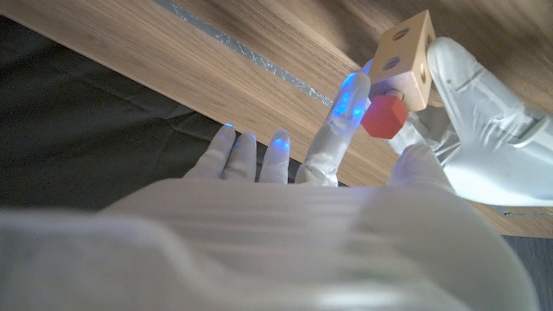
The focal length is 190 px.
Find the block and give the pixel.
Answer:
[406, 59]

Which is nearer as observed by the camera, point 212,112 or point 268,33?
point 268,33

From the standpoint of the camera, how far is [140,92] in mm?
442

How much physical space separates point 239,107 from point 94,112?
0.298 m

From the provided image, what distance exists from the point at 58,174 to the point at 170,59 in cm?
29.2

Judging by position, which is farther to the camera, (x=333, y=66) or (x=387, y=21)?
(x=333, y=66)

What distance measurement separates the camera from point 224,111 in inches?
17.51

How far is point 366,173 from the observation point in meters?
0.529

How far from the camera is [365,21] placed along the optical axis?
203mm

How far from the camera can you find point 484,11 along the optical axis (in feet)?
0.560

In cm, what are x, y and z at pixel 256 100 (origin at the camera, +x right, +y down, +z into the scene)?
(-4.6, -11.2, 37.7)

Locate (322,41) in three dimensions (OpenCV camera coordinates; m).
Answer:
(0.053, -0.136, 0.236)

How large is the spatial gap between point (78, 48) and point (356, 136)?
58.1 cm

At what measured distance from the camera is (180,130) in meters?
0.468

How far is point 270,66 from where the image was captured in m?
0.293

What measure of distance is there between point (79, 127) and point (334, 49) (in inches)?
19.44

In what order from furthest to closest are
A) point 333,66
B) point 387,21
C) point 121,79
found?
point 121,79, point 333,66, point 387,21

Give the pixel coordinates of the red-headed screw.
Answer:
(384, 117)

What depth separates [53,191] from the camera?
35.4cm
